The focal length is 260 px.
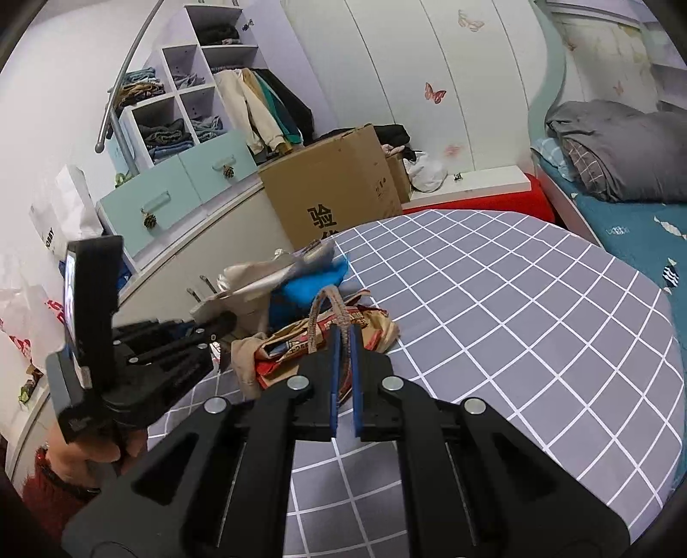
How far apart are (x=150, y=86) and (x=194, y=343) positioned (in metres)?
1.197

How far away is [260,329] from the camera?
218 millimetres

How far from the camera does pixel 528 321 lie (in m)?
0.167

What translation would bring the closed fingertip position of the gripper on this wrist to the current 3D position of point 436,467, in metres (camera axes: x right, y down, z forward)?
(0.019, 0.007, -0.087)

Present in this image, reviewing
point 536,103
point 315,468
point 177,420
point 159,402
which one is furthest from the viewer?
point 536,103

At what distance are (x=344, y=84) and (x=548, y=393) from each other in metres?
1.634

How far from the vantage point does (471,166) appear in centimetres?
132.8

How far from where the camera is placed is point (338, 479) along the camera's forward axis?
127 mm

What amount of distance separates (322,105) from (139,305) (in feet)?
4.539

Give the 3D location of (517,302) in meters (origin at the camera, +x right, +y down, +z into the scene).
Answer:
(0.145, 0.031, 0.186)

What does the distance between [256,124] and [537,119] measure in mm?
1460

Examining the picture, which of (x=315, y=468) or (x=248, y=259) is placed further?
(x=248, y=259)

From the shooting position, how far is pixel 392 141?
125.4cm

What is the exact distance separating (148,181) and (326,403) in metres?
1.004

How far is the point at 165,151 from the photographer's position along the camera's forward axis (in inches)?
30.51

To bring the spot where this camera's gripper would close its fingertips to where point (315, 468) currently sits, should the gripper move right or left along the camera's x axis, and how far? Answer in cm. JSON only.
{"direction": "left", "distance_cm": 2.1}

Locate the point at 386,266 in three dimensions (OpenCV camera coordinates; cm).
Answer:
(4.9, 0.1, 31.1)

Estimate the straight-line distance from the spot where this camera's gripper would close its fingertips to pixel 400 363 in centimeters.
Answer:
8.5

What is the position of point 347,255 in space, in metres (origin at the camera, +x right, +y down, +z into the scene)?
(0.003, -0.014, 0.368)

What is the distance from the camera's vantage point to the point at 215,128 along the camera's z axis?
102.9cm

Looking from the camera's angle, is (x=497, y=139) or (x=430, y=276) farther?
(x=497, y=139)

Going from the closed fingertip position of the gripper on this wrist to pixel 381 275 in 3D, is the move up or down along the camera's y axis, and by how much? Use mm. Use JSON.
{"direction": "up", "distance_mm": 25}

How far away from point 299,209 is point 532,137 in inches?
51.29

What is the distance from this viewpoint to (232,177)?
1.050 metres

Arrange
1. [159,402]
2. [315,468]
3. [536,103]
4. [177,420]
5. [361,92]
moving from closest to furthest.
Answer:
[159,402] → [315,468] → [177,420] → [536,103] → [361,92]

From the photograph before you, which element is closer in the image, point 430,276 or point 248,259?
point 430,276

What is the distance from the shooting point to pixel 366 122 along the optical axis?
1.395 metres
